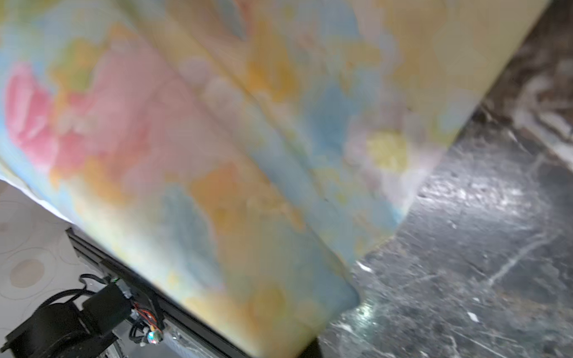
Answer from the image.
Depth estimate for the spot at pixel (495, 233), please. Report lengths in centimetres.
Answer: ~12.7cm.
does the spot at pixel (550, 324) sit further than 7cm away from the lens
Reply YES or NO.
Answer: YES.
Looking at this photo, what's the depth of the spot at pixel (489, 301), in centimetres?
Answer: ~14.2cm.
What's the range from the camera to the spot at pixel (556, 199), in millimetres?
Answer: ~108mm.
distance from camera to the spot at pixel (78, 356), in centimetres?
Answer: ~42.7cm.
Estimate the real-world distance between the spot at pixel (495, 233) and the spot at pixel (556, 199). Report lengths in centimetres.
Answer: ~2.6cm.
